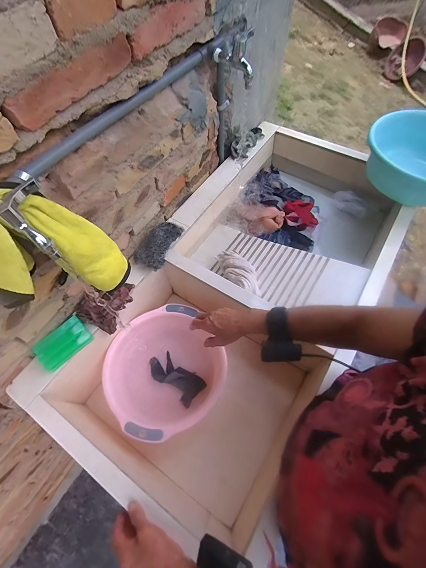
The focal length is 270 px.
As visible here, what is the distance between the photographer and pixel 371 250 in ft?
3.132

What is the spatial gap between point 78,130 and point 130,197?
0.566 ft

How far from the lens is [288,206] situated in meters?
0.943

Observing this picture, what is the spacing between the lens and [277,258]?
80.7 centimetres

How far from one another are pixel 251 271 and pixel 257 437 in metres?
0.414

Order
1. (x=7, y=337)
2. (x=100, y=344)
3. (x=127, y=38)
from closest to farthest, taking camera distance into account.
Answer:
(x=127, y=38) < (x=7, y=337) < (x=100, y=344)

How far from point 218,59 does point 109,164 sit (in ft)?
1.244

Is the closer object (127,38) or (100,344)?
(127,38)

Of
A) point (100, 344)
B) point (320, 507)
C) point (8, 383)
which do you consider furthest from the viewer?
point (100, 344)

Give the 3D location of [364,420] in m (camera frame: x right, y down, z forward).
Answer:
(0.158, 0.142, 0.287)

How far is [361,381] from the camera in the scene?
1.164 ft

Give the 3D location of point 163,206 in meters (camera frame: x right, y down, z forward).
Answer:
(-0.139, -0.215, 0.765)

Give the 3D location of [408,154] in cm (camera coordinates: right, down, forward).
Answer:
(71.7, -47.4, 100.9)

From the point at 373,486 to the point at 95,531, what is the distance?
3.950 feet

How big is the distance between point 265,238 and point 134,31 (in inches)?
23.86

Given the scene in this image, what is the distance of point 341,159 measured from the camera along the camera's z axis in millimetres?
1051

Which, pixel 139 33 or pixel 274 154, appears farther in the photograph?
pixel 274 154

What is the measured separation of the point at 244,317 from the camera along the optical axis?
0.529 meters

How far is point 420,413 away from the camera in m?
0.244

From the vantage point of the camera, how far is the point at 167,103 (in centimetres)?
60.9

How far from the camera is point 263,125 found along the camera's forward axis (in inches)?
43.62

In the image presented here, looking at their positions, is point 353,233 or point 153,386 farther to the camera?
point 353,233

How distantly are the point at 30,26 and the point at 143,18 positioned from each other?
0.670ft
